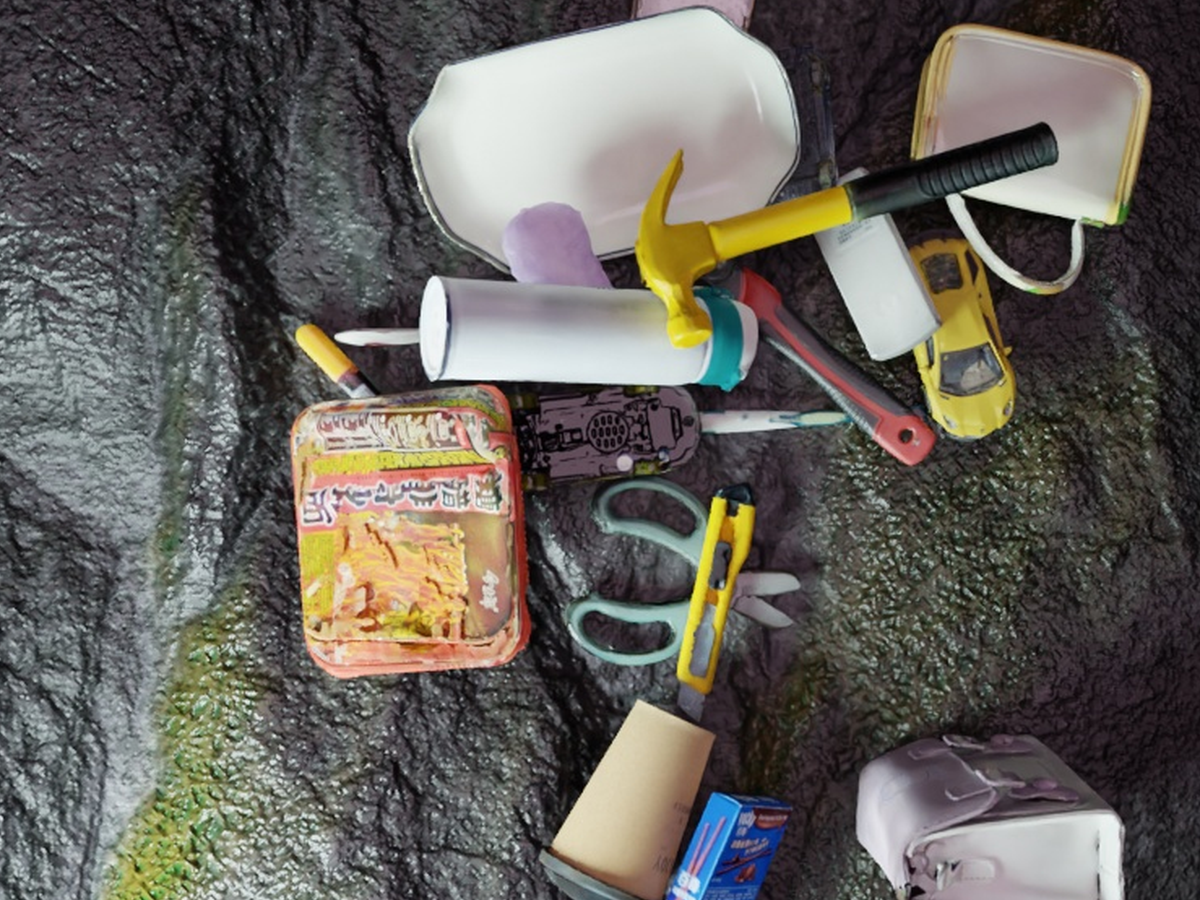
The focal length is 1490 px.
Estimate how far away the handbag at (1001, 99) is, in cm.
108.1
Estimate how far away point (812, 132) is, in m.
1.058
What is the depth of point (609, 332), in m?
0.966
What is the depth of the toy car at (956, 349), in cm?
107.7
